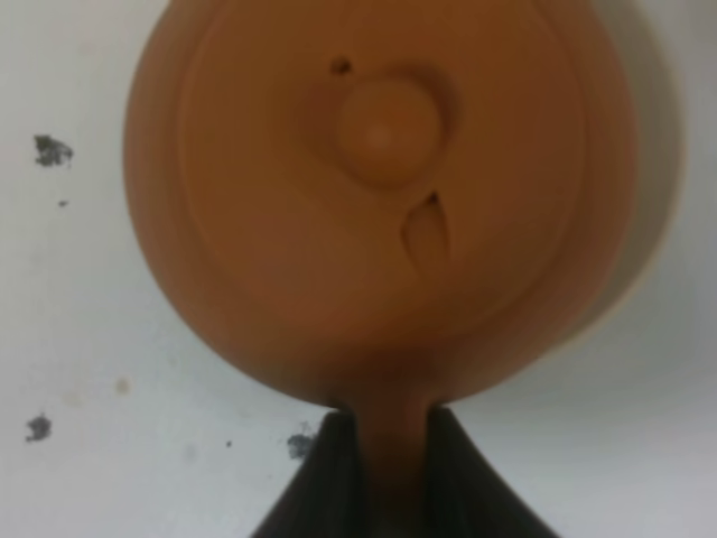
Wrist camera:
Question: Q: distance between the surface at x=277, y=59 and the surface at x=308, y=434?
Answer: Roughly 3.5 inches.

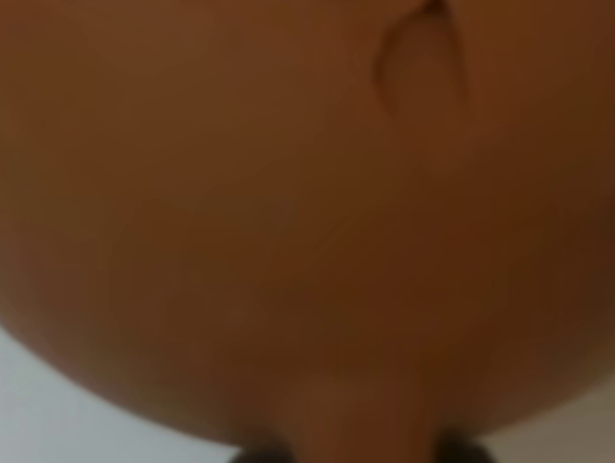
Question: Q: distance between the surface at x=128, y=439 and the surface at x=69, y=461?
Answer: Roughly 0.5 inches.

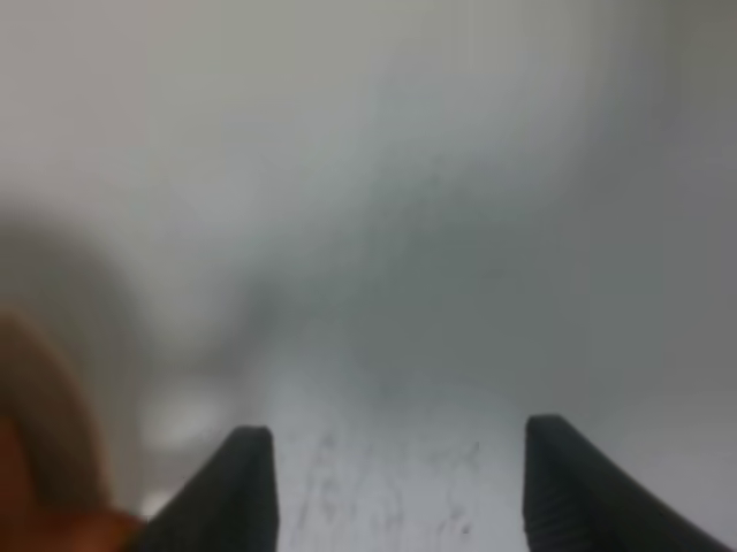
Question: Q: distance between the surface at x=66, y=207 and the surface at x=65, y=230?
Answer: Roughly 0.2 inches.

